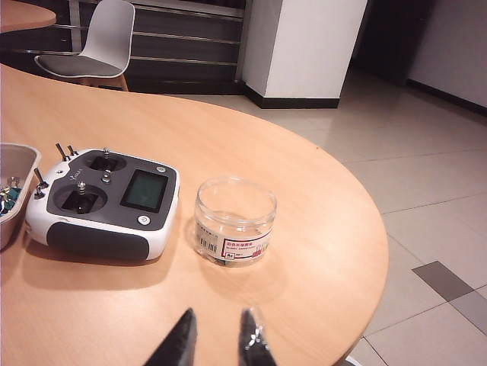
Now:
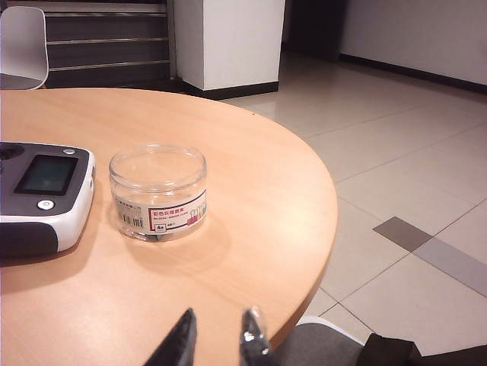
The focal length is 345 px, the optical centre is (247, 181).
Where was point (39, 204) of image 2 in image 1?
[139, 219]
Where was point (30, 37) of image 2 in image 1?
[118, 29]
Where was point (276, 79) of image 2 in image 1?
[338, 96]
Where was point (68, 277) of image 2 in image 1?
[152, 285]
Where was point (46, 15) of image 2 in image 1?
[133, 7]
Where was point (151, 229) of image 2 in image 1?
[222, 255]
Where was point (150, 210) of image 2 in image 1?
[225, 240]
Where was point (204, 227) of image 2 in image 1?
[264, 260]
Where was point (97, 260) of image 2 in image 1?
[174, 273]
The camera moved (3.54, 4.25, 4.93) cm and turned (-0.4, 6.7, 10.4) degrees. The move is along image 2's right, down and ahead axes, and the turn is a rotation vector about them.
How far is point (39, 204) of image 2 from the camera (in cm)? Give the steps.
Match in image 1: (139, 219)
Lens distortion: small
Corrected for the turn = (139, 219) rotated by (0.4, -6.7, -10.4) degrees = (102, 242)
Parallax in x = 102 - 39 = 63 px
Pixels from centre = 102 - 247 = -145 px
Depth = (focal length * move right - pixels from centre * move ahead) / parallax = (345 * 3.54 - (-145) * 4.93) / 63 = (1221.3 - (-714.85)) / 63 = 1936.15 / 63 = 30.7 cm
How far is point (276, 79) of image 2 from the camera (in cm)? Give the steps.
Match in image 1: (338, 96)
Lens distortion: small
Corrected for the turn = (338, 96) rotated by (0.4, -6.7, -10.4) degrees = (280, 84)
Parallax in y = 84 - 79 = 5 px, too small to triangulate
Depth ~ 354.1 cm
